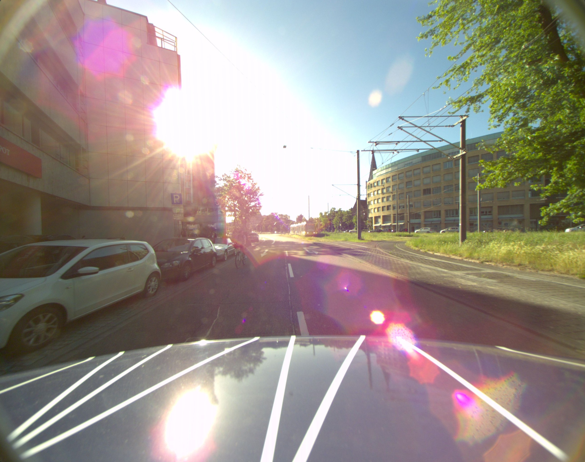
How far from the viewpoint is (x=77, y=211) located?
14.3 m

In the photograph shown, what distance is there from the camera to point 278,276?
776cm

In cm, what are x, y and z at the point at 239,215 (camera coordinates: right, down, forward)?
(-1097, -349, 4179)

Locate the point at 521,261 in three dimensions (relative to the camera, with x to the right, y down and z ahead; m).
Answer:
(8.00, 1.00, 7.20)

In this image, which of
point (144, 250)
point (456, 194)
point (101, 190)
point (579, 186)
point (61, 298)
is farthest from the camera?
point (456, 194)

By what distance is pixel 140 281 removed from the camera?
4.86 m

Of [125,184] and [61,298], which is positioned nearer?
[61,298]

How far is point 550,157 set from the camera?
6.97 meters

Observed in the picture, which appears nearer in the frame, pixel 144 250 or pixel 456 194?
pixel 144 250

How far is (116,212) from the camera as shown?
49.6ft

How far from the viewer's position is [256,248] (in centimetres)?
2050

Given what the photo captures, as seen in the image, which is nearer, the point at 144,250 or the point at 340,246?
the point at 144,250

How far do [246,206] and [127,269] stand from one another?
3998 cm

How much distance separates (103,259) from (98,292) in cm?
83

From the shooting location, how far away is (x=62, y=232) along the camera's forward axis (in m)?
14.0

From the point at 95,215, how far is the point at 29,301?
16.0 meters

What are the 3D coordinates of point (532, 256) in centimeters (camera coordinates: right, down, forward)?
(816, 80, 700)

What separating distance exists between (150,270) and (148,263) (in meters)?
0.20

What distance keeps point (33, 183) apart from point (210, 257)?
335 inches

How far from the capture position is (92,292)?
3647mm

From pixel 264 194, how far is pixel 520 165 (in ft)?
117

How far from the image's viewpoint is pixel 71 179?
12.4 meters

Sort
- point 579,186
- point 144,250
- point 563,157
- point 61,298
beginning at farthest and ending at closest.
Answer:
1. point 563,157
2. point 579,186
3. point 144,250
4. point 61,298
